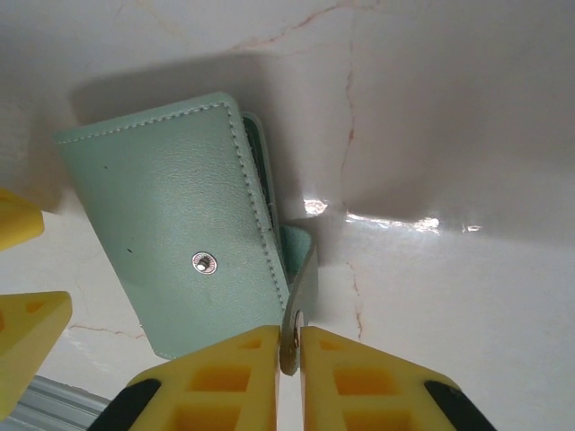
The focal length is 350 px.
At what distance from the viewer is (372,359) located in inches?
2.83

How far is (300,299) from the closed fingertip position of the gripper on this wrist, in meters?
0.014

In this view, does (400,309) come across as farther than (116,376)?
No

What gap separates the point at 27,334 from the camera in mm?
111

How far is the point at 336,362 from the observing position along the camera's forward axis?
0.232 feet

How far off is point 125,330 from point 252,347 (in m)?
0.144

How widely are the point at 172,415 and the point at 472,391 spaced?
13.3 cm

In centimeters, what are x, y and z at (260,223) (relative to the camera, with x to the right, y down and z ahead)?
(-0.8, 0.2, 11.4)

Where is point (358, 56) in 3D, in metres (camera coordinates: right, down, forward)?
(0.020, -0.045, 0.098)

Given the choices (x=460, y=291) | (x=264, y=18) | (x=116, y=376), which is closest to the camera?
(x=264, y=18)

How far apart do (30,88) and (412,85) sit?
14.1 centimetres

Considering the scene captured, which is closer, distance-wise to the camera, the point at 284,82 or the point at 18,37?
the point at 284,82

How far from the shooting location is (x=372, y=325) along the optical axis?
0.461 ft

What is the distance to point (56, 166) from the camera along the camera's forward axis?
0.152 meters

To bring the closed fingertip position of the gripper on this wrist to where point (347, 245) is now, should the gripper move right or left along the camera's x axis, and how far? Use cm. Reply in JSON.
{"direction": "right", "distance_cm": 2.1}

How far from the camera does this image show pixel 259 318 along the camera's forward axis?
0.130 metres

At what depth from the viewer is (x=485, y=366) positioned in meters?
0.134

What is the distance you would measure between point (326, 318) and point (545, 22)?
117mm

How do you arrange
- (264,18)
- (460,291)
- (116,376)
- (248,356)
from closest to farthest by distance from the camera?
1. (248,356)
2. (264,18)
3. (460,291)
4. (116,376)

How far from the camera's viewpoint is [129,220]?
12.6 centimetres

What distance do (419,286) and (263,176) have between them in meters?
0.068

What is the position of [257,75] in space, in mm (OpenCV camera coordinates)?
(-9, -43, 109)

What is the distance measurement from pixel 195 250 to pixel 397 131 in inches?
3.03

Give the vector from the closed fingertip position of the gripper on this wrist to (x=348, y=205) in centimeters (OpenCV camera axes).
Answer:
(2.0, -3.7, 2.6)

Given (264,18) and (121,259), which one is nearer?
(264,18)

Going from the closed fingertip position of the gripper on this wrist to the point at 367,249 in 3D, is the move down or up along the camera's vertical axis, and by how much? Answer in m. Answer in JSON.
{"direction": "up", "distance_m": 0.022}

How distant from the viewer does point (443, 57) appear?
3.62 inches
